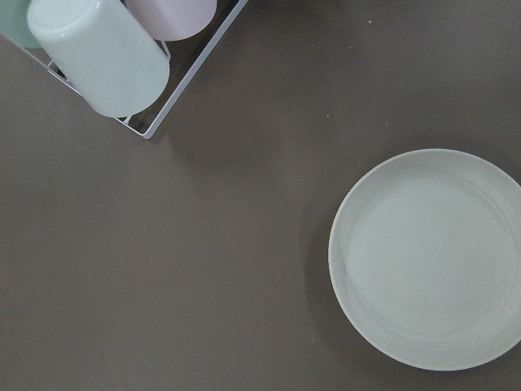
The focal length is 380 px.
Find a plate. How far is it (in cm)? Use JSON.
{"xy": [426, 236], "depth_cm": 36.8}
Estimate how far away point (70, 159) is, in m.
0.40
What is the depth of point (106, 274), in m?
0.39
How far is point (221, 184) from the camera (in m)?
0.39
